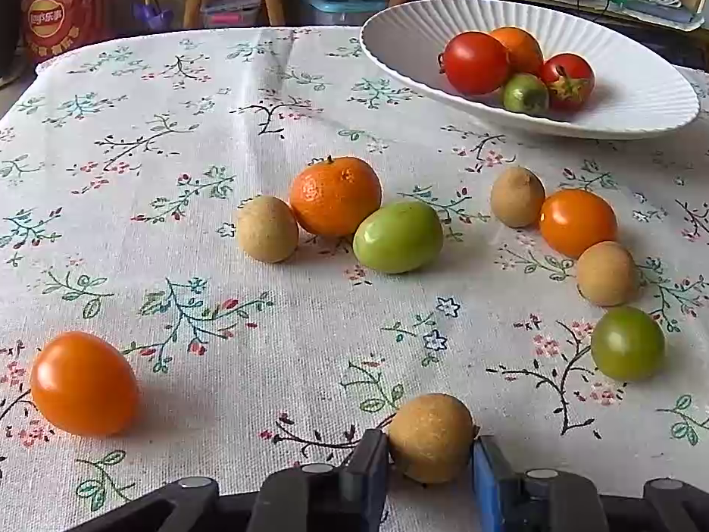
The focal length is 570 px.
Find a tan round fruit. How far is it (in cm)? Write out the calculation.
Position in the image: (430, 432)
Edges: (430, 394), (430, 483)
Size in the image = 483 - 394 = 89 px
Actual size ~ 2.5 cm
Depth = focal length * actual size / size in the image = 570 * 2.5 / 89 = 16.0 cm
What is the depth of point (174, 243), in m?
0.221
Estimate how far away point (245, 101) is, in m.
0.301
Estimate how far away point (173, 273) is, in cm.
20.9
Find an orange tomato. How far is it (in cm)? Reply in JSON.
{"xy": [85, 387], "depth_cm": 14.3}
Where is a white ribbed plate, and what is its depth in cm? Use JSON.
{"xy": [641, 96], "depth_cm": 32.6}
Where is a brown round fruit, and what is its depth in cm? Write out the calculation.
Position in the image: (519, 195)
Edges: (507, 225), (526, 170)
Size in the image = sqrt((526 - 507)**2 + (225 - 170)**2) = 58 px
Actual size ~ 2.7 cm
Depth = focal length * actual size / size in the image = 570 * 2.7 / 58 = 26.5 cm
